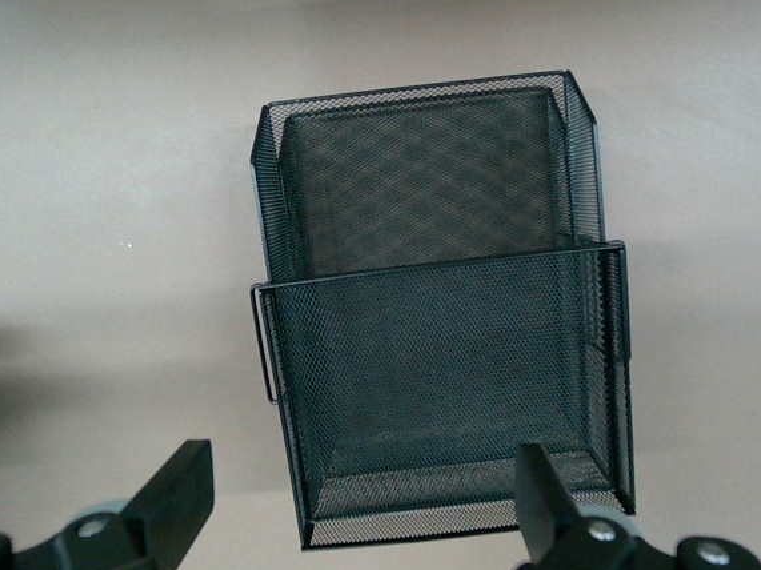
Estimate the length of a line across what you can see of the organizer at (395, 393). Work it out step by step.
True size ≈ 37.5 cm
Edge pixels: (417, 87), (467, 533)
Apparent size = √((467 − 417)² + (533 − 87)²) = 449 px
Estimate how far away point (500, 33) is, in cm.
46.9
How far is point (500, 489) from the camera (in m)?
0.415
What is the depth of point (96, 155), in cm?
48.4
